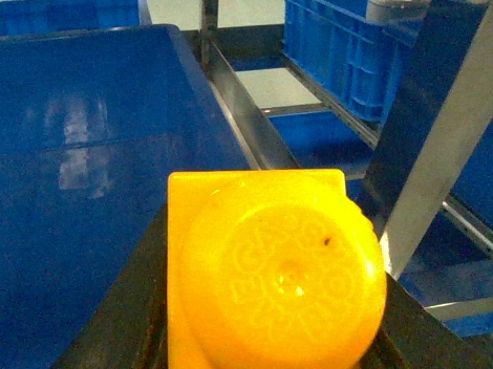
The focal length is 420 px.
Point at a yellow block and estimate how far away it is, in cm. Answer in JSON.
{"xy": [275, 276], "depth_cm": 6.1}
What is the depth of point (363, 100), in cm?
69.1
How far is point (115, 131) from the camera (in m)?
0.613
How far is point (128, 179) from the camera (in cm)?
55.6
